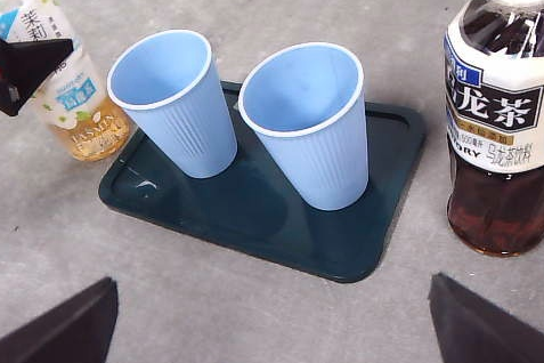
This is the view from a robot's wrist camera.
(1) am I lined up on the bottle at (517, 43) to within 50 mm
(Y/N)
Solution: N
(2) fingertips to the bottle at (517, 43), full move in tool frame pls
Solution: right 10.0 cm, up 4.3 cm, forward 11.3 cm
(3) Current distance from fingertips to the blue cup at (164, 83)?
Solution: 33.0 cm
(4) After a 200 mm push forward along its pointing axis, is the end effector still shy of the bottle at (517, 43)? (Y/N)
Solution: N
